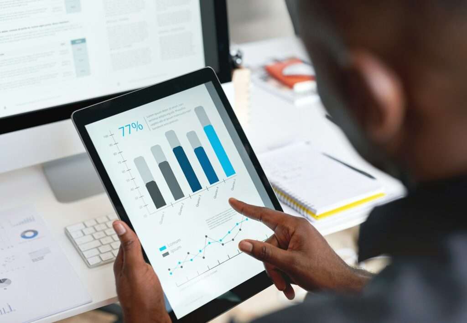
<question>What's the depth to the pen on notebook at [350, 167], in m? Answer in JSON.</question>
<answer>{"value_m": 1.96}</answer>
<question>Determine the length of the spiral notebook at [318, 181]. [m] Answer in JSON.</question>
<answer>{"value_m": 0.27}</answer>
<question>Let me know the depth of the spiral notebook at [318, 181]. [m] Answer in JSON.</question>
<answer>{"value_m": 1.89}</answer>
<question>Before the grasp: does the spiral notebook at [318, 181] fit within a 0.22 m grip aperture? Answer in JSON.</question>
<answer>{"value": true}</answer>
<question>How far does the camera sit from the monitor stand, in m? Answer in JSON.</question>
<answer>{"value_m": 1.95}</answer>
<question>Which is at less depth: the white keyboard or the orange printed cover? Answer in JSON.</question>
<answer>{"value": "white keyboard"}</answer>
